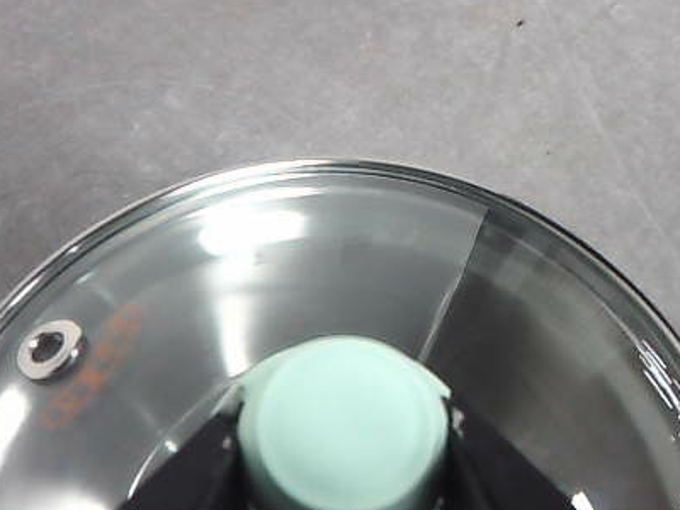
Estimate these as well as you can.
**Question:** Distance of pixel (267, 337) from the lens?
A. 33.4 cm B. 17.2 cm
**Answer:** B.

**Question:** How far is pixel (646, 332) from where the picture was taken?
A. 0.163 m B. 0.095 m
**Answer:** A.

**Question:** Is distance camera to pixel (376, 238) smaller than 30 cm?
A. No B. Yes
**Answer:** B.

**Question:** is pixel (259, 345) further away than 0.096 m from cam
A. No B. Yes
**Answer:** B.

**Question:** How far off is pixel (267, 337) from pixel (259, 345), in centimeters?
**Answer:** 0.3 cm

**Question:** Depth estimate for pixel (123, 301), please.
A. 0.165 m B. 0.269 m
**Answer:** A.

